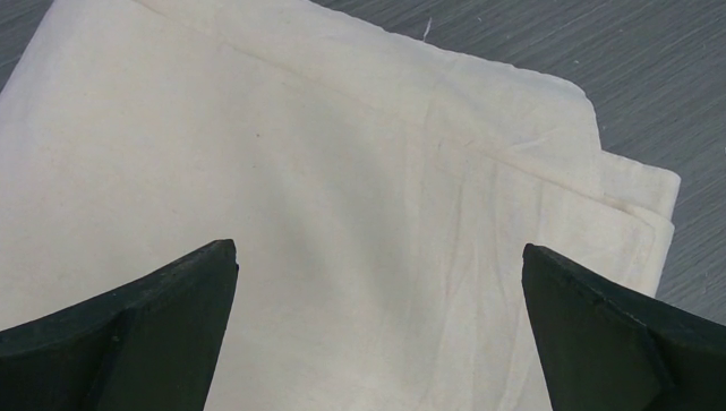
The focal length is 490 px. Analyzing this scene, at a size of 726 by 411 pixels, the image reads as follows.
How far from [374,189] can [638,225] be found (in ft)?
0.463

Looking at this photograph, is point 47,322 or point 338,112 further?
point 338,112

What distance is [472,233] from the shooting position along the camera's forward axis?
0.852 feet

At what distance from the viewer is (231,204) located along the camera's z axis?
0.845ft

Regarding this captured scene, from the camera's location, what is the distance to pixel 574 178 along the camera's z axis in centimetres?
25.7

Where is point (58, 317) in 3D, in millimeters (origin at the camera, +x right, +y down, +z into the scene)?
(-55, 20, 90)

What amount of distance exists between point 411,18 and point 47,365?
331mm

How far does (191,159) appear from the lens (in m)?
0.256

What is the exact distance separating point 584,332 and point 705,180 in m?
0.315

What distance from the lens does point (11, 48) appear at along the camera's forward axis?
0.341 metres

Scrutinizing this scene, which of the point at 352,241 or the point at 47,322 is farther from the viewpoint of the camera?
the point at 352,241

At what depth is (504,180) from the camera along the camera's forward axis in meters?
0.258

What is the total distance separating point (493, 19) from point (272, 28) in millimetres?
174

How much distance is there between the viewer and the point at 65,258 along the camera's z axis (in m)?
0.247

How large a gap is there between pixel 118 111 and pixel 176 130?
3.0 cm

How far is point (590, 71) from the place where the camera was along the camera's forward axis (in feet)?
1.138

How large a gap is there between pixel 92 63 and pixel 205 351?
193 millimetres

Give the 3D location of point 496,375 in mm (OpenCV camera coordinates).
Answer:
(71, 90, 258)

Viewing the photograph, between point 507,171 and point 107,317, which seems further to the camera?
point 507,171

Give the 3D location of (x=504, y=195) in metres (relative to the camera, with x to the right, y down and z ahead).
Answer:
(0.076, -0.006, 0.258)

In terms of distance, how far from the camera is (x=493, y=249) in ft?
0.851
